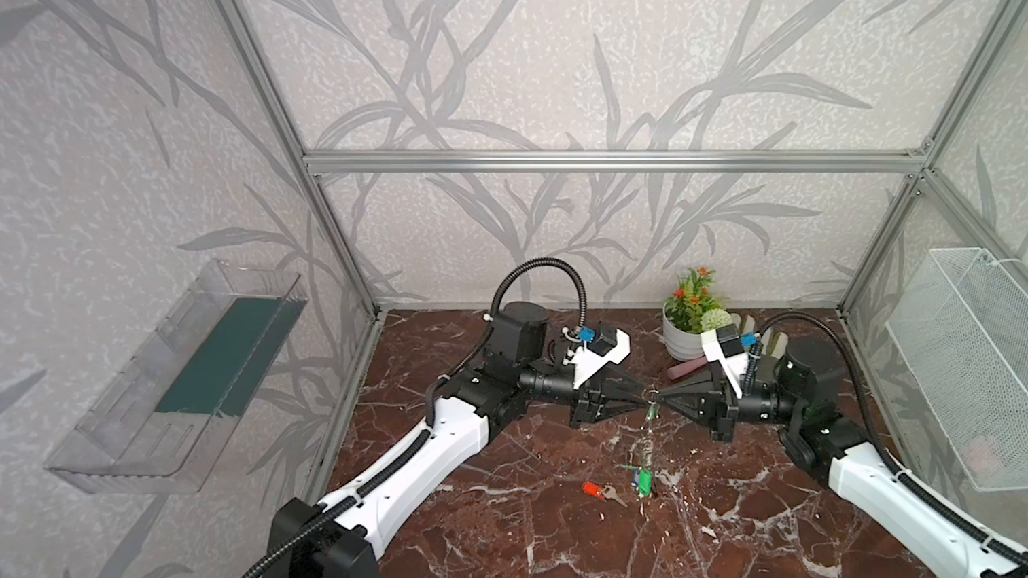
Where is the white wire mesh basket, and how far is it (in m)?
(1014, 405), 0.647 m
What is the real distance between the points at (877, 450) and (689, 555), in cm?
40.6
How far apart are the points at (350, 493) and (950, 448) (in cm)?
84.3
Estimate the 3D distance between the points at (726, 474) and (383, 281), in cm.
90.8
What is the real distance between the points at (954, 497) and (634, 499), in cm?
59.5
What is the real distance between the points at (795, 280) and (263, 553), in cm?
125.7
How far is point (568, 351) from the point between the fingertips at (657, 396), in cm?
15.1
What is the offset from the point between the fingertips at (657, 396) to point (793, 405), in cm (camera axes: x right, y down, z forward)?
17.0, 0.8, -4.5
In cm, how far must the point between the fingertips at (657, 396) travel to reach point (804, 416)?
18.7
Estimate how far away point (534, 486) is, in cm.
93.9
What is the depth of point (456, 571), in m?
0.84
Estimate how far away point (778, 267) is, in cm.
121.2
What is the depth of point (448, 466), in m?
0.54
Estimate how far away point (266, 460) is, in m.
0.89
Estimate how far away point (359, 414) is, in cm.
104.6
